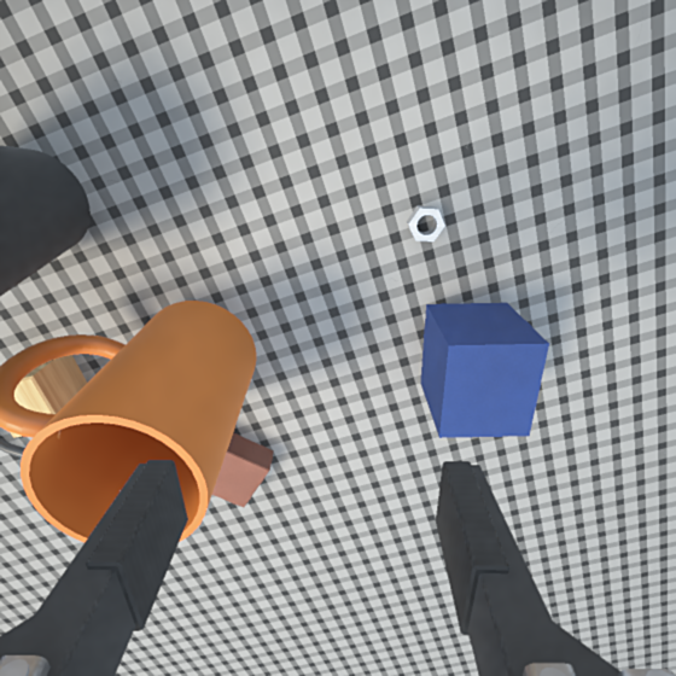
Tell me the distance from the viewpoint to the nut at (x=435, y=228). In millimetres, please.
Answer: 218 millimeters
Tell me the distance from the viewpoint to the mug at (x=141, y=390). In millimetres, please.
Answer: 159 millimeters
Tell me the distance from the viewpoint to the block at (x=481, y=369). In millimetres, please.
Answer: 201 millimeters
